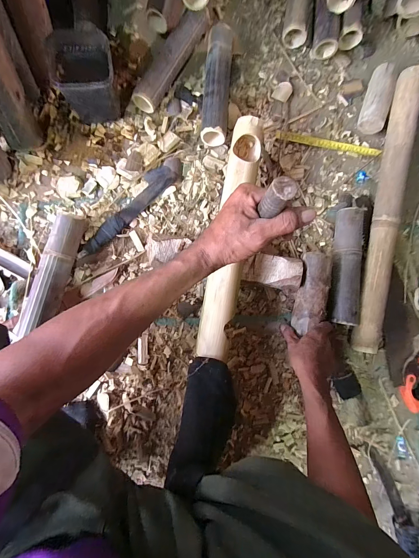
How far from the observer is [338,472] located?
378mm

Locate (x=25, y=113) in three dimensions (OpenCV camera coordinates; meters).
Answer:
(-0.356, -0.321, 0.516)

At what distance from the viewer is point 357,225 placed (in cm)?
58.4

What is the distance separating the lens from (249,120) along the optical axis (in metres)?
0.523

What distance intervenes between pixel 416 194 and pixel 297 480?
0.734m

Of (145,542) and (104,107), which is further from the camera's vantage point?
(104,107)

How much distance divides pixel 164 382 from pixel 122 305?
35.9 cm

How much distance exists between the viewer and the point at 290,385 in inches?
23.78

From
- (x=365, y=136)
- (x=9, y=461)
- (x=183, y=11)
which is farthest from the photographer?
(x=365, y=136)

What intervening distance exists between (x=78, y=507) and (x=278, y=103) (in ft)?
2.734

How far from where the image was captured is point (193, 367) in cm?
47.7

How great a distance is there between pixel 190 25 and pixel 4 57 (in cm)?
38.9

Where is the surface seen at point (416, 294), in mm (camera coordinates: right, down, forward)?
(489, 37, 628)

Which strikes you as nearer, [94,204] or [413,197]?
[94,204]

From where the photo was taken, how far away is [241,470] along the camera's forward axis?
309mm

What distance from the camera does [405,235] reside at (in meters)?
0.650

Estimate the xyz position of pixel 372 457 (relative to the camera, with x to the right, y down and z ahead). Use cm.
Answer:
(36.9, 40.5, 60.2)

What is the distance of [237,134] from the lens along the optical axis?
53.2cm

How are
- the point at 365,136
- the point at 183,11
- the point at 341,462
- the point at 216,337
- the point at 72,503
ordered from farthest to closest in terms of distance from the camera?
the point at 365,136
the point at 183,11
the point at 216,337
the point at 341,462
the point at 72,503

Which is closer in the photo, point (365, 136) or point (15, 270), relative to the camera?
point (15, 270)

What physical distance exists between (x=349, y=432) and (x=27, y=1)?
1.057m

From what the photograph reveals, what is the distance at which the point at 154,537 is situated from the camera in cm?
27.8

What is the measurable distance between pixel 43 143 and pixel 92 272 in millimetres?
302
